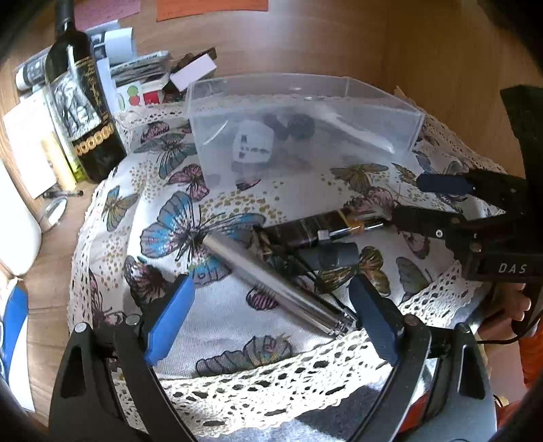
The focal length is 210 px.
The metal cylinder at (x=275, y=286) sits 4.4 in from the camera.
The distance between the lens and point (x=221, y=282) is 4.8 in.
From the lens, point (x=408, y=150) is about 8.5 in away.
